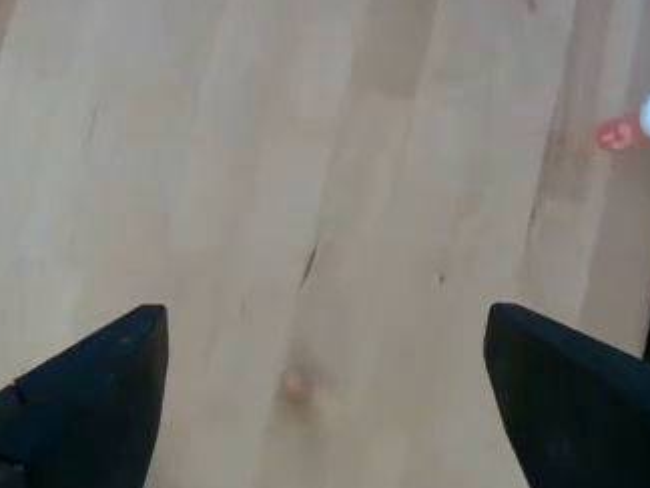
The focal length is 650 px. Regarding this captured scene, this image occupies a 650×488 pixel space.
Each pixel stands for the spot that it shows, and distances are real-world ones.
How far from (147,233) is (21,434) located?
37.3cm

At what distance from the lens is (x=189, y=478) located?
42.0cm

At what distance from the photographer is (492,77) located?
1.499ft

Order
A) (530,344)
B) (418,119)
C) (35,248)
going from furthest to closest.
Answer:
(418,119) → (35,248) → (530,344)

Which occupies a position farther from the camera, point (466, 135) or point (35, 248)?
point (466, 135)

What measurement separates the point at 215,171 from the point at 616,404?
1.230 feet

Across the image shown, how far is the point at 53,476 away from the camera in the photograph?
0.201ft

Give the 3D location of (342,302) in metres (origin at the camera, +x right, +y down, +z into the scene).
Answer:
(0.010, 0.039, 0.437)

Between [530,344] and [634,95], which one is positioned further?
[634,95]

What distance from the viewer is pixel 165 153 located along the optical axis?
42.6 centimetres

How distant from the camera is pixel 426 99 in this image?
450 mm

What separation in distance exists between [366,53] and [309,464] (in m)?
0.28

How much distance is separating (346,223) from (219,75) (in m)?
0.13

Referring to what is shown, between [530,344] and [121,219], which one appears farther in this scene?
[121,219]

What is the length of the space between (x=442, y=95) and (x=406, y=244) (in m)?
0.10

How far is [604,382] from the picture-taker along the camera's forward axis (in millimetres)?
81

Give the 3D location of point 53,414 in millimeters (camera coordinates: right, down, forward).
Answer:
(-28, 18, 65)

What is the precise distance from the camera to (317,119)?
0.44 metres

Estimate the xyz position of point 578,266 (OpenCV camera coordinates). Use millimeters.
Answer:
(170, 15, 459)

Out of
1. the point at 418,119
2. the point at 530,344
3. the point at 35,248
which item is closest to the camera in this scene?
the point at 530,344

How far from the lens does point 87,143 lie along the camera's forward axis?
0.42 m

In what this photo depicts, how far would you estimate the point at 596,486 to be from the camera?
80 millimetres
